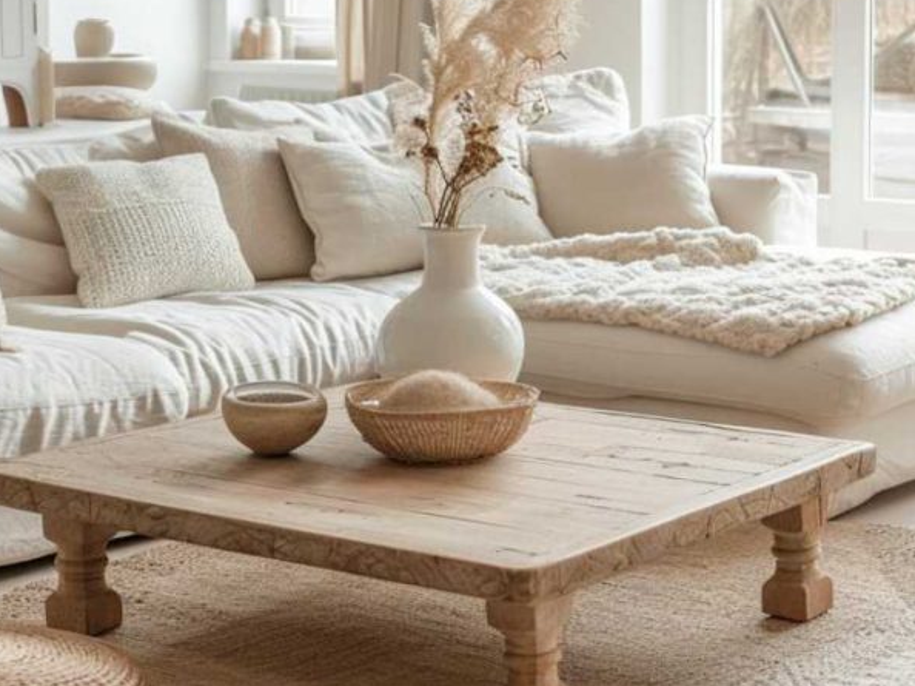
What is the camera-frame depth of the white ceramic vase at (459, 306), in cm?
360.0
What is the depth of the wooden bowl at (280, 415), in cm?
340.0
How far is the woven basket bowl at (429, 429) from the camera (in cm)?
333.8
